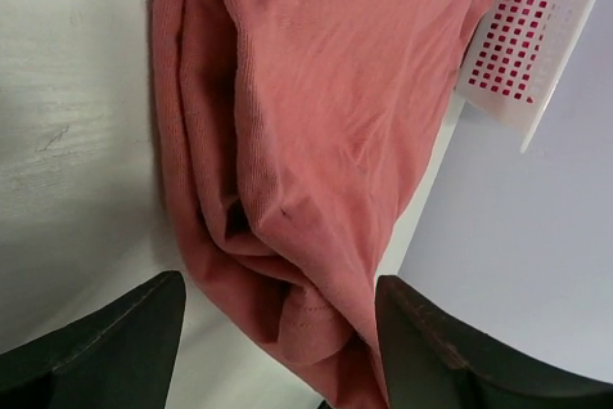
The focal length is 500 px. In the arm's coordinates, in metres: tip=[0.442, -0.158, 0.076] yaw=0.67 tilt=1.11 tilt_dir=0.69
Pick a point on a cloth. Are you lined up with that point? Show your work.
Cloth: pixel (307, 57)
Going straight down, the gripper lands at: (153, 228)
Offset right in the image ~ 0.054 m
Offset up in the image ~ 0.040 m
Image right, in the arm's axes = (cos(yaw), sin(yaw)) = (cos(0.67), sin(0.67)) = (0.784, 0.621)
Image up, in the arm's axes = (-sin(yaw), cos(yaw)) = (-0.621, 0.784)
Move = offset right * image right + offset up * image up = 0.054 * (0.784, 0.621) + 0.040 * (-0.621, 0.784) = (0.017, 0.065) m
New position = tip + move = (0.442, -0.158) + (0.017, 0.065) = (0.459, -0.093) m
Distance to move = sqrt(0.017**2 + 0.065**2) = 0.067 m
Lined up (within 0.02 m)? 0.067 >= 0.02, so no
